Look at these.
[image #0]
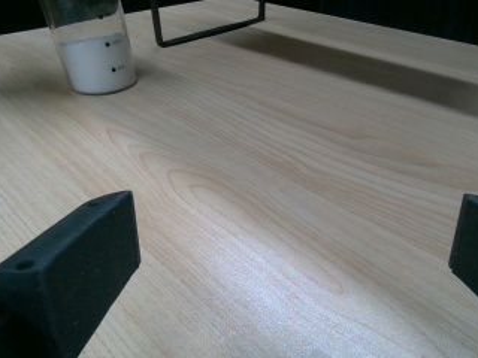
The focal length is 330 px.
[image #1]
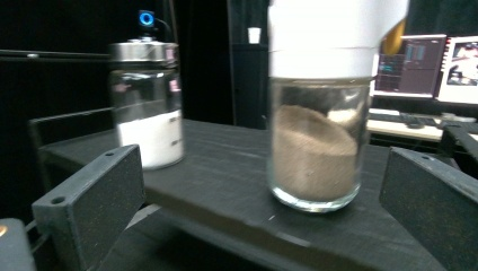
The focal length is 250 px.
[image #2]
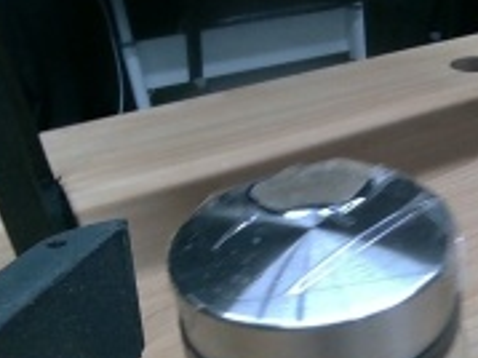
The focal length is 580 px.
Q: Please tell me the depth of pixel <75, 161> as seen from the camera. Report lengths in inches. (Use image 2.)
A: 14.9 inches.
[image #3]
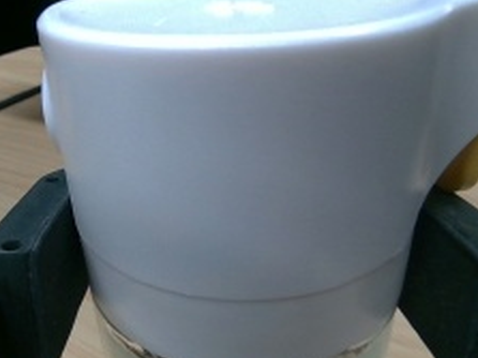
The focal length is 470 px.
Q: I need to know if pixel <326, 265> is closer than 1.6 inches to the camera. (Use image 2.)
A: No.
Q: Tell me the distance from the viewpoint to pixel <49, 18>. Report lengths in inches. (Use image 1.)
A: 35.0 inches.
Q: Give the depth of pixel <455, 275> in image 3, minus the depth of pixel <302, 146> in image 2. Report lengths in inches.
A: -10.9 inches.
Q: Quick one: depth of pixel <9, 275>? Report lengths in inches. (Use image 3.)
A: 2.5 inches.
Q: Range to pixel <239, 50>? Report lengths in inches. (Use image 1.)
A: 60.9 inches.
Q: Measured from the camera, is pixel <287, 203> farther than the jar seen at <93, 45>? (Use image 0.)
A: No.
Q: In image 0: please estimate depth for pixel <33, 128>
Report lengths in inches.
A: 5.6 inches.
